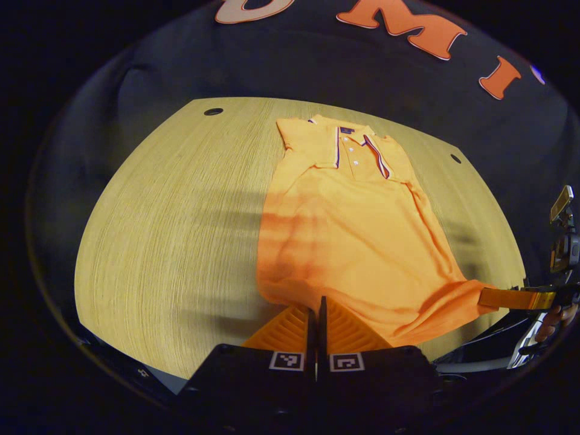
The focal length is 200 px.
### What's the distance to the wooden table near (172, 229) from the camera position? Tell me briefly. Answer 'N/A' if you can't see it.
Its depth is about 23.6 cm.

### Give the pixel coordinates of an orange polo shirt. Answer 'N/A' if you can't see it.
(347, 235)

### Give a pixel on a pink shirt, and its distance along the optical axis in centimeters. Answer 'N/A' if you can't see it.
N/A

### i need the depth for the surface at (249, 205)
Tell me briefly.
It's roughly 27.2 cm from the lens.

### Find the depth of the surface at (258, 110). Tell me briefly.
The camera is 47.1 cm from the surface at (258, 110).

